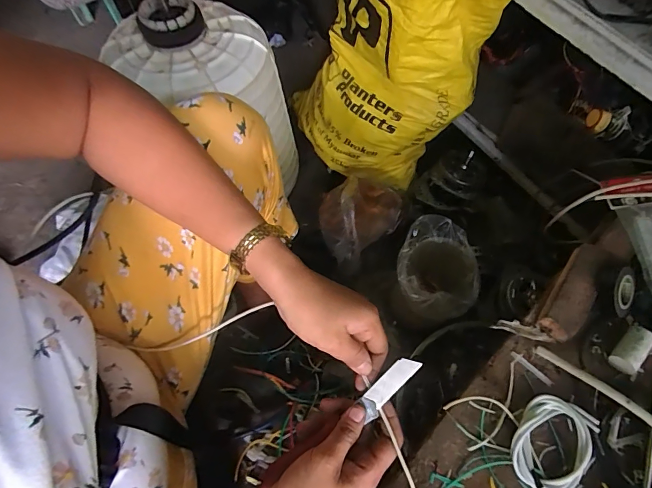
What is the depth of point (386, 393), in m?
0.348
